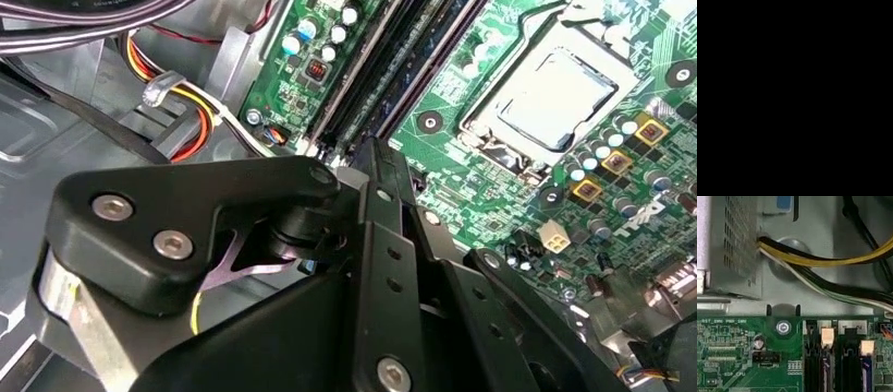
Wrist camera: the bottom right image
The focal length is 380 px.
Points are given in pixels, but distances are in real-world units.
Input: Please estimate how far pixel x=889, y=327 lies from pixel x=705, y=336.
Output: Around 10.5 centimeters
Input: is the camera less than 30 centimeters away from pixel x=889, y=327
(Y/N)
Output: Y
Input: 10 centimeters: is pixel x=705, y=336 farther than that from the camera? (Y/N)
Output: Y
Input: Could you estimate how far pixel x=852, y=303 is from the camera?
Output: Around 21.6 centimeters
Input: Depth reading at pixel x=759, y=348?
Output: Around 20.7 centimeters
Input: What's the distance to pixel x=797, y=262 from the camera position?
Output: Around 19.8 centimeters
